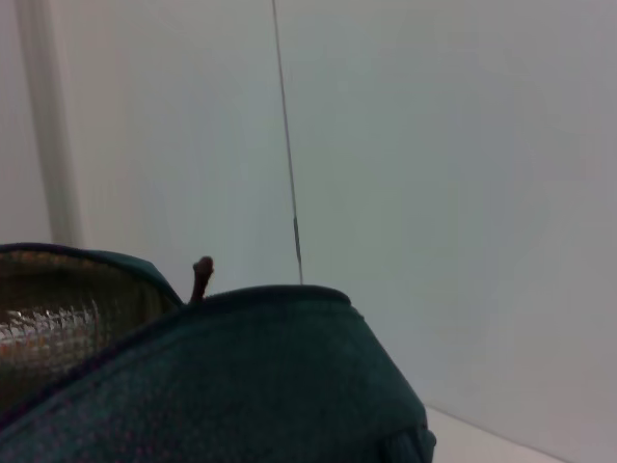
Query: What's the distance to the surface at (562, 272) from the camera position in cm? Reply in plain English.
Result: It's roughly 37.4 centimeters from the lens.
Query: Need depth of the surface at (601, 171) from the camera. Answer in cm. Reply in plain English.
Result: It's 34.2 centimeters away.
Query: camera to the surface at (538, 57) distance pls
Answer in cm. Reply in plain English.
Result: Around 34.9 centimeters.
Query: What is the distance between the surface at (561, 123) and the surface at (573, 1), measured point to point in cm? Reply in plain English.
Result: It comes to 6.3 centimeters.
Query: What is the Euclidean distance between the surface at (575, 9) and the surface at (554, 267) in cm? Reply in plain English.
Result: The distance is about 14.6 centimeters.
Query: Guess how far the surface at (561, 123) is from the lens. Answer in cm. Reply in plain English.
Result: 35.0 centimeters.
